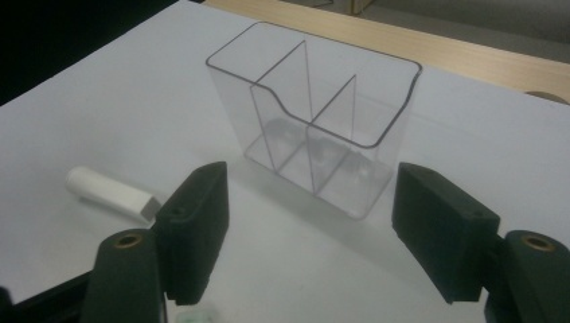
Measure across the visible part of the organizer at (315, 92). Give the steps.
Actual size ≈ 11.2 cm
Opposite edges: (282, 176), (322, 37)
Size in the image = √((322 − 282)² + (176 − 37)²) = 145 px
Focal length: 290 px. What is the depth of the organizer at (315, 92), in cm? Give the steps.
Distance from the camera = focal length × actual size / size in the image = 290 × 11.2 / 145 = 22.4 cm
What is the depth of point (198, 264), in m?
0.070
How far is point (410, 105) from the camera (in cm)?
17.6
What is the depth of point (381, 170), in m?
0.186
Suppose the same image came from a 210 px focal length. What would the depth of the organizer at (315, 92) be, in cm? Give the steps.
Distance from the camera = focal length × actual size / size in the image = 210 × 11.2 / 145 = 16.2 cm
